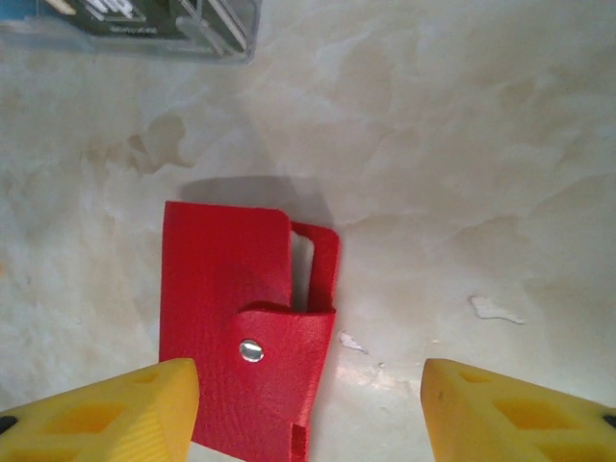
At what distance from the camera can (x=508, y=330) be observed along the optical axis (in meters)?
0.12

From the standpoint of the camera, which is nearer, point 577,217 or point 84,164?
point 577,217

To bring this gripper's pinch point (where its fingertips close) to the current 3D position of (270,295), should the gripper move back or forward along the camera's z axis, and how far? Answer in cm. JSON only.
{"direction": "forward", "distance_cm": 4.7}

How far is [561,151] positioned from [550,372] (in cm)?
6.7

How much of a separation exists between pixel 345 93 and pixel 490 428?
114 mm

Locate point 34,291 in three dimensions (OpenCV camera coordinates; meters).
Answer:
(-0.185, 0.038, 0.253)

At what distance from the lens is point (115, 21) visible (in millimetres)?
159

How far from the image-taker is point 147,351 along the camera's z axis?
20.4 centimetres

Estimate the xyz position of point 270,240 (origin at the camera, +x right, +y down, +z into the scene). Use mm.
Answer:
(-13, 2, 137)

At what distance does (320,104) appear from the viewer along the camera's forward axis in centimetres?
14.2

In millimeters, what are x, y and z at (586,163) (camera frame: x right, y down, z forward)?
(79, -20, 106)

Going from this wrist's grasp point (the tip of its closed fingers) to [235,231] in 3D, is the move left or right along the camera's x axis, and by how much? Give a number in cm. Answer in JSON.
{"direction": "left", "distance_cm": 2.8}

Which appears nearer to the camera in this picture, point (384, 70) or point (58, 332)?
point (384, 70)

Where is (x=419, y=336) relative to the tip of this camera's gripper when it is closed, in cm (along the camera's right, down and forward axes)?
(3.9, 0.1, 4.1)

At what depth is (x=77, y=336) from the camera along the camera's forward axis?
23.4cm

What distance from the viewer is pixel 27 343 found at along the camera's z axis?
0.865ft

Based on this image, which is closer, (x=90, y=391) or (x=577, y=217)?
(x=90, y=391)

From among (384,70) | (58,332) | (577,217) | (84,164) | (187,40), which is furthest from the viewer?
(58,332)

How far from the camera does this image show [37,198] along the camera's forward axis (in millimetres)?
239

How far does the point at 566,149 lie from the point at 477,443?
0.09 meters

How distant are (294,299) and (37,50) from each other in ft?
0.71

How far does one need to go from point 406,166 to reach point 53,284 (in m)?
0.23

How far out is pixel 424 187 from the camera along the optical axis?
128 millimetres

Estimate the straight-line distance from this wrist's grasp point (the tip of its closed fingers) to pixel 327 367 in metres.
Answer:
0.06

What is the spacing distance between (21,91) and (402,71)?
0.24 m

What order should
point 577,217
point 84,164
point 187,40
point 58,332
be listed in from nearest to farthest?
point 577,217 → point 187,40 → point 84,164 → point 58,332

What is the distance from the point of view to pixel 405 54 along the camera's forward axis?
12.6 cm
